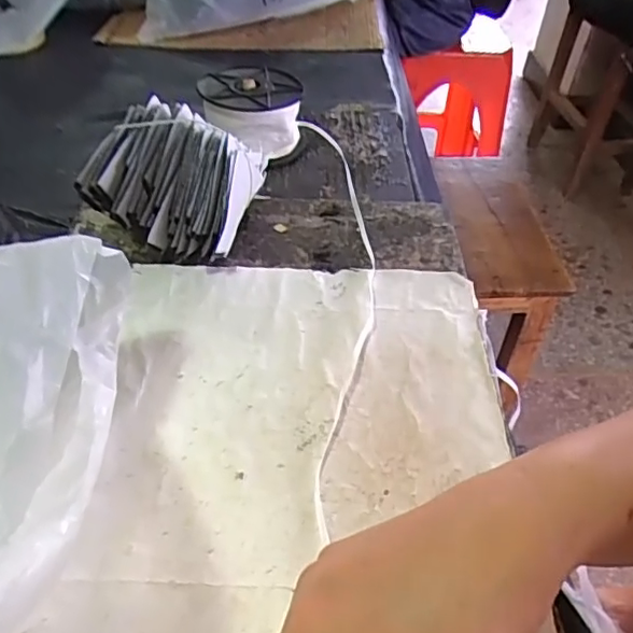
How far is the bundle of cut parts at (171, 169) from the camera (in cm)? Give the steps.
Edge pixels: (99, 143), (236, 234)
Real span ≈ 12.1 cm
Span in the image = √((236 − 99)² + (234 − 143)²) = 164 px
Focal length ≈ 610 px
Depth = focal length × real span ÷ span in the image = 610 × 12.1 ÷ 164 = 45.0 cm
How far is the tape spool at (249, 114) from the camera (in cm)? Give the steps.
Edge pixels: (196, 90), (303, 90)
Real span ≈ 9.6 cm
Span in the image = 303 − 196 = 107 px
Depth = focal length × real span ÷ span in the image = 610 × 9.6 ÷ 107 = 54.7 cm
